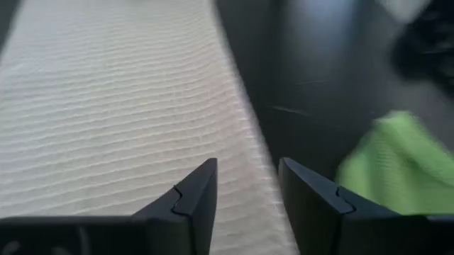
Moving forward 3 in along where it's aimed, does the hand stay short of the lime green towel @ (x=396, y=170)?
no

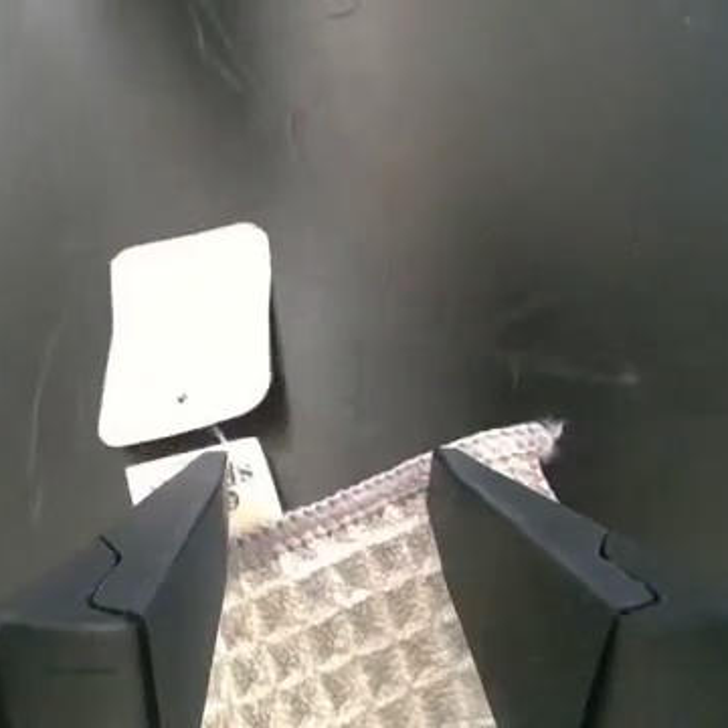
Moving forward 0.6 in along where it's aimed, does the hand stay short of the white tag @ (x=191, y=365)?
yes

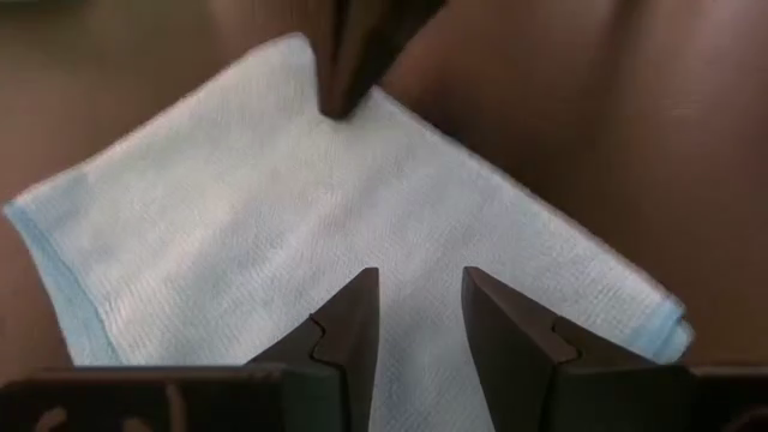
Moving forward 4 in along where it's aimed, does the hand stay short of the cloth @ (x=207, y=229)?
no

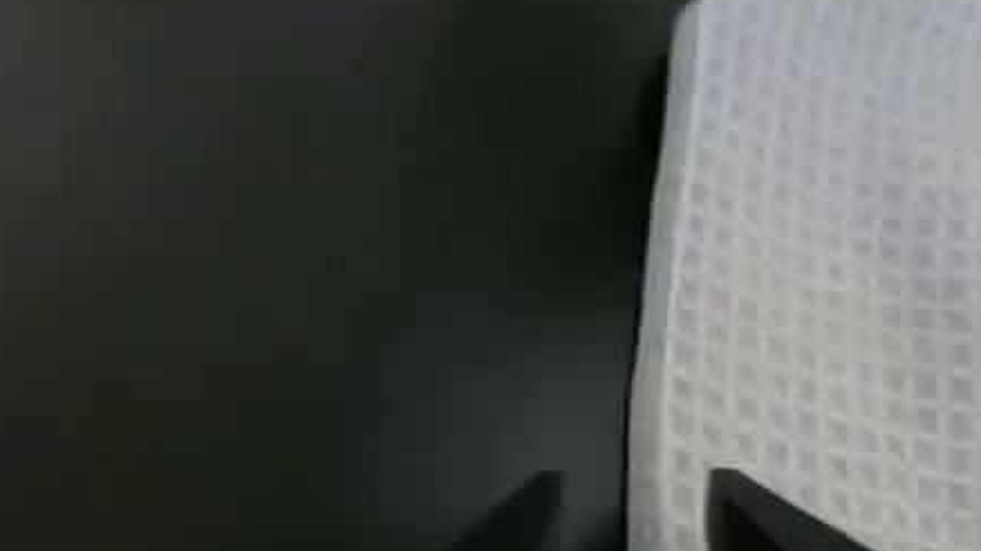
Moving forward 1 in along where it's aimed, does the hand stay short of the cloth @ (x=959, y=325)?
yes

